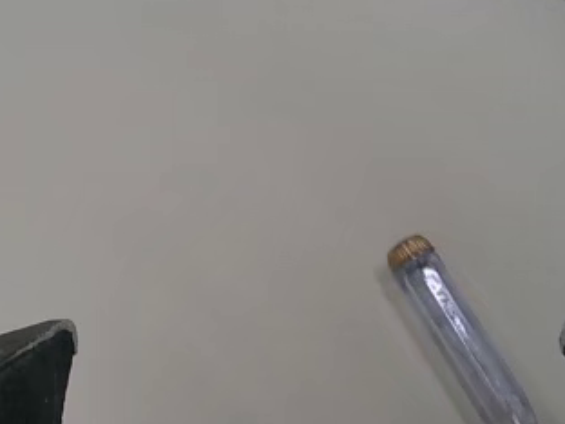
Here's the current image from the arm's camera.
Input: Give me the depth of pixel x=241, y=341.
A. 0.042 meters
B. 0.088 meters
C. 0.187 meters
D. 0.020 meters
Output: C
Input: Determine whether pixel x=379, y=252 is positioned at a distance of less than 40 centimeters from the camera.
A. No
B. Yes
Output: B
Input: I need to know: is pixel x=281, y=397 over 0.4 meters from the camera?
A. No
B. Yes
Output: A
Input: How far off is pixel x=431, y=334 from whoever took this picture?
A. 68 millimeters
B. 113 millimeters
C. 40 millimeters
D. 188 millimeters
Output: D
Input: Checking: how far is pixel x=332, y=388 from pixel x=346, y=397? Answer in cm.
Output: 0.4 centimeters.
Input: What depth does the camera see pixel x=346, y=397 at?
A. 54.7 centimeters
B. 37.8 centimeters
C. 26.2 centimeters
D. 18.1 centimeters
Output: D
